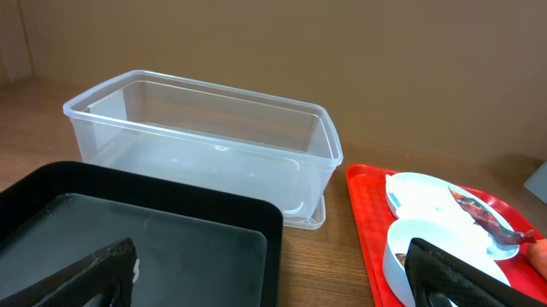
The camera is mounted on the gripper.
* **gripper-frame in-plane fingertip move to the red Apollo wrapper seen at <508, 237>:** 316 mm to the right; 192 mm down.
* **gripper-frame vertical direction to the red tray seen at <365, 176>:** Down.
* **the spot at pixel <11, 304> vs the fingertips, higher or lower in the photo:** Lower.
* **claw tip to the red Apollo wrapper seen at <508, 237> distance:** 427 mm.
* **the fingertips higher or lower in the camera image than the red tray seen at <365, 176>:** Lower.
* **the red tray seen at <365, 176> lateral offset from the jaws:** 162 mm to the right.
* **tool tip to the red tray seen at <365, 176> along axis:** 354 mm.
